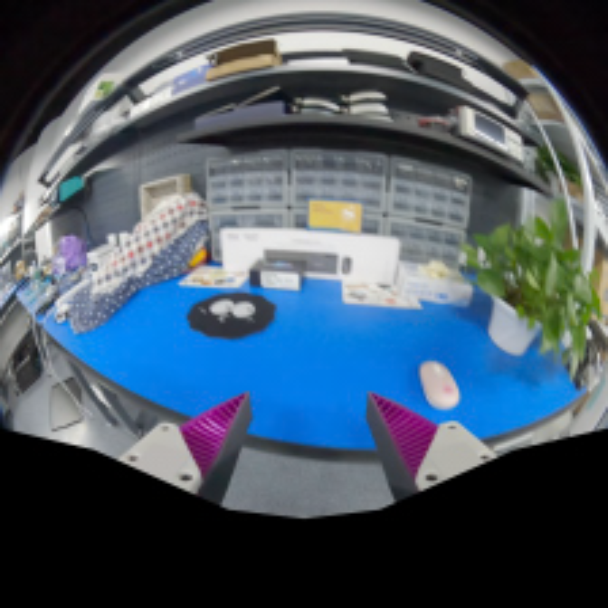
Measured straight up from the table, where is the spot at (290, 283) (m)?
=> Its height is 0.021 metres.
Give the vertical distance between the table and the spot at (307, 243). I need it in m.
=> It's 0.109 metres up.
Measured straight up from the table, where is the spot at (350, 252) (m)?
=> It's 0.090 metres up.
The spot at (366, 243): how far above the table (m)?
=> It's 0.123 metres up.
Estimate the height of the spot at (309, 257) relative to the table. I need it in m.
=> Its height is 0.066 metres.
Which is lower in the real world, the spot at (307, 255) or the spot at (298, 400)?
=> The spot at (298, 400) is lower.
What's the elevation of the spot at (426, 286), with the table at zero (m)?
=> Its height is 0.045 metres.
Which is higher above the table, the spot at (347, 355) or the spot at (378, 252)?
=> The spot at (378, 252) is higher.
